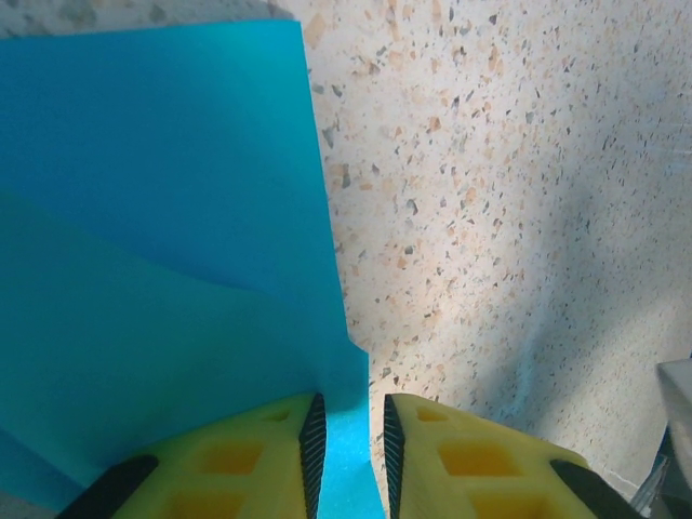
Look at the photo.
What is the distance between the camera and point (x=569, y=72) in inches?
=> 5.1 inches
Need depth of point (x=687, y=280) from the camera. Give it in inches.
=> 13.3 inches
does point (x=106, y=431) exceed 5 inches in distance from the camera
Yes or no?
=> no
